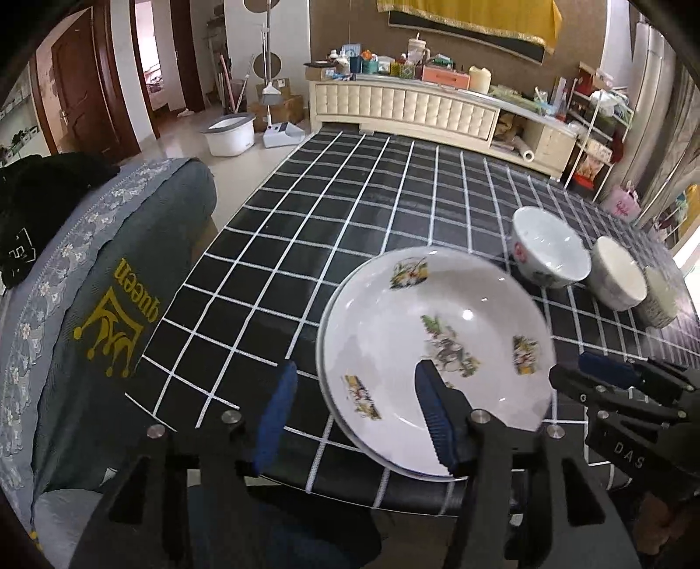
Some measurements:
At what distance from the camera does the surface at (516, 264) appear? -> roughly 27.6 cm
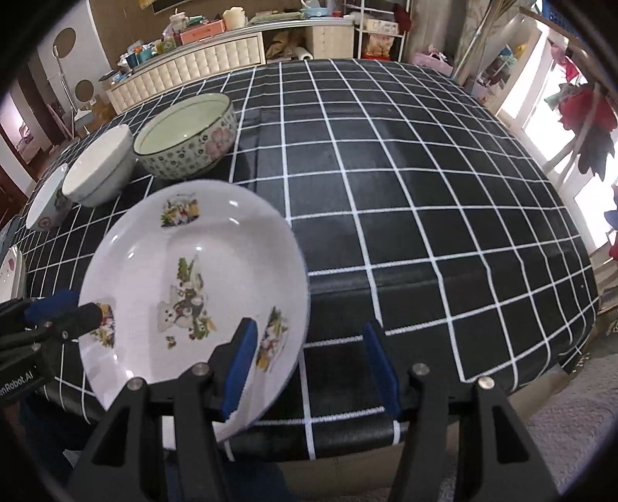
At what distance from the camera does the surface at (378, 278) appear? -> roughly 14.9 cm
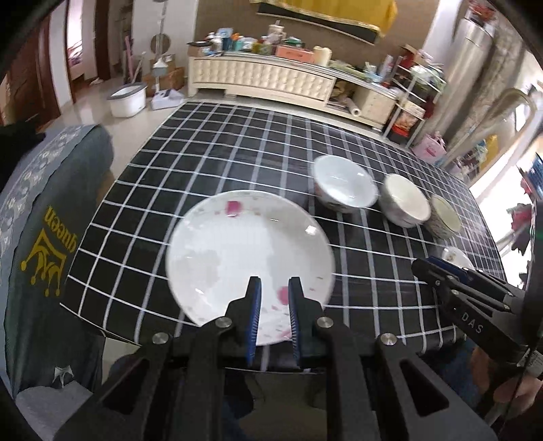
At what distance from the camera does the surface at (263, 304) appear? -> roughly 21.4 cm
